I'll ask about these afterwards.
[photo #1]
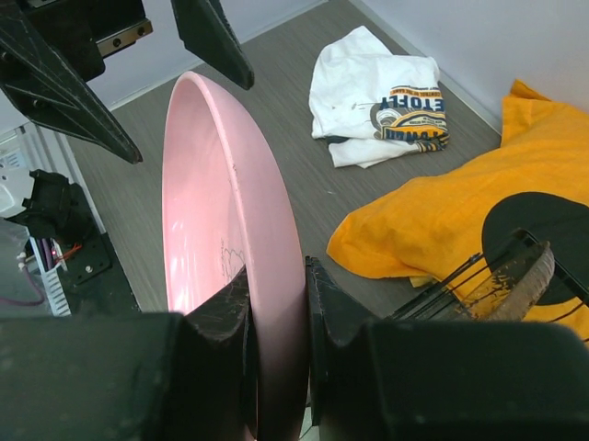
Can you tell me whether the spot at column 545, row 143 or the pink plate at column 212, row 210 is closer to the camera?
The pink plate at column 212, row 210

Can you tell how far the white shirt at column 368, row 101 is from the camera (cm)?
Approx. 67.5 centimeters

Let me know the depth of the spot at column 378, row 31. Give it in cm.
Approx. 79.4 centimeters

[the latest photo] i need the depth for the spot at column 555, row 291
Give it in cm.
Approx. 41.1 centimeters

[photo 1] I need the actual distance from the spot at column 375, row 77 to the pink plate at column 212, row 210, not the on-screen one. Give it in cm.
Approx. 57.8 centimeters

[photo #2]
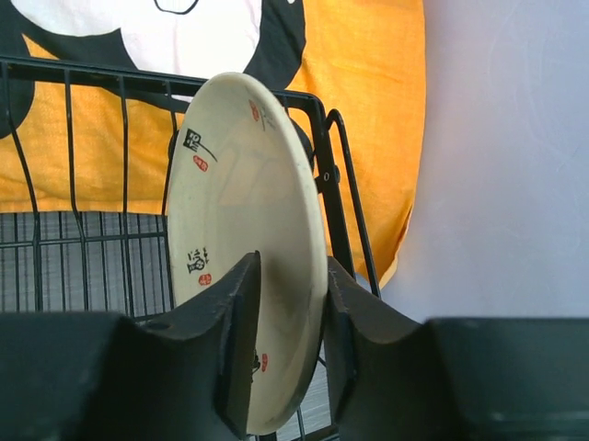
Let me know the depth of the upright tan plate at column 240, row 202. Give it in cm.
Approx. 17.7 centimeters

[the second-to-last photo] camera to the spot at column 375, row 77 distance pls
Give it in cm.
Approx. 69.2 centimeters

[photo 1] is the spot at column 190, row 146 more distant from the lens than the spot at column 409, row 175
No

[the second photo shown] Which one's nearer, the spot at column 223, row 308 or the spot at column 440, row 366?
The spot at column 440, row 366

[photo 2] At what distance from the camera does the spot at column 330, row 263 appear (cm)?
Approx. 13.2 centimeters

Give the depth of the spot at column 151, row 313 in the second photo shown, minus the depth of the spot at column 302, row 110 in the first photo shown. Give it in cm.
-34.5 centimeters

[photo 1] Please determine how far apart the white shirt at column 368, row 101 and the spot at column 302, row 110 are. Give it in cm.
Approx. 13.1 centimeters

